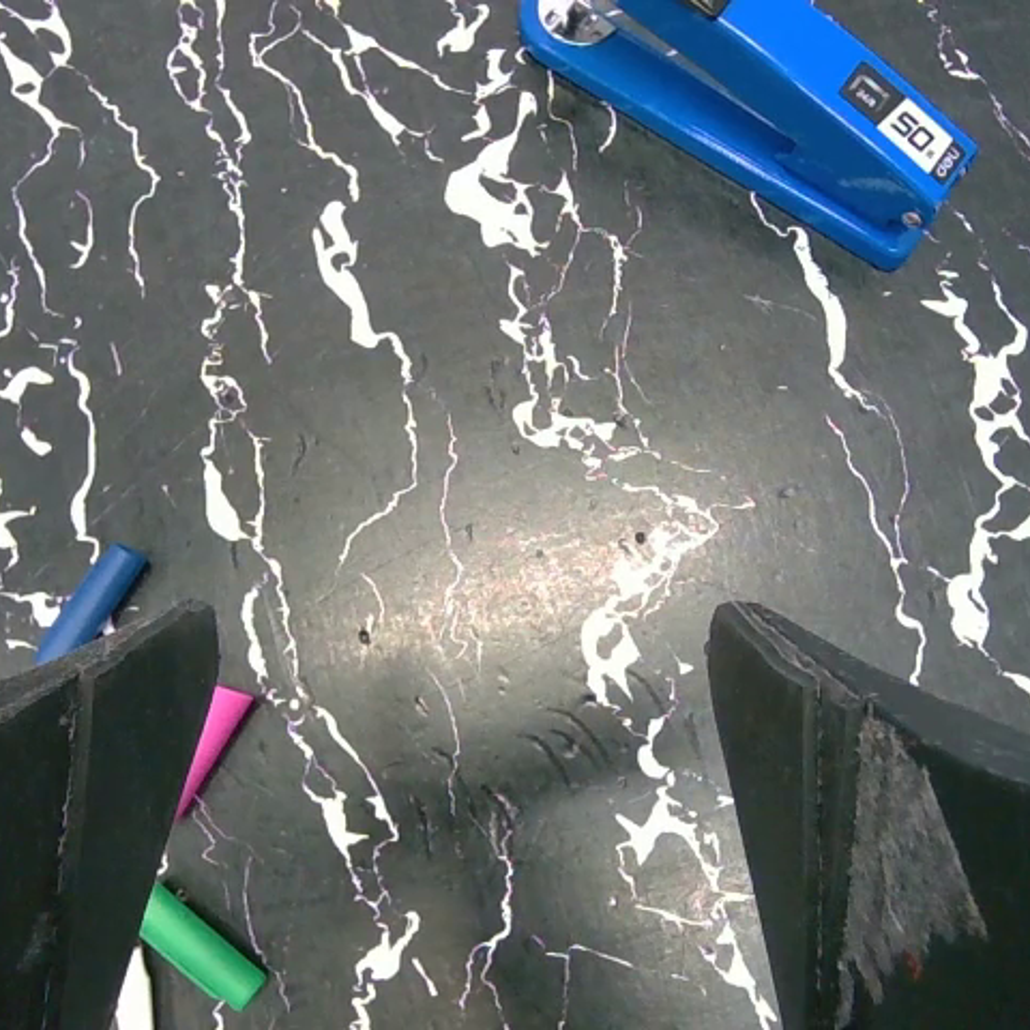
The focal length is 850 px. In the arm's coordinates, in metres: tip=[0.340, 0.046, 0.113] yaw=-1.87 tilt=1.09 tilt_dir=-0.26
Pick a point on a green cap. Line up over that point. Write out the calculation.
Green cap: at (183, 938)
Spot straight below the gripper: (496, 649)
Offset right in the image ≈ -0.084 m
Offset up in the image ≈ -0.077 m
Image right, in the arm's axes = (cos(yaw), sin(yaw)) = (cos(-1.87), sin(-1.87)) = (-0.295, -0.956)
Image up, in the arm's axes = (-sin(yaw), cos(yaw)) = (0.956, -0.295)
Move = offset right × image right + offset up × image up = -0.084 × (-0.295, -0.956) + (-0.077) × (0.956, -0.295) = (-0.049, 0.103) m
Goal = tip + move = (0.340, 0.046) + (-0.049, 0.103) = (0.291, 0.149) m
Distance to move = √((-0.049)² + 0.103²) = 0.114 m
Lined up to begin with (within 0.02 m)? 0.114 ≥ 0.02, so no
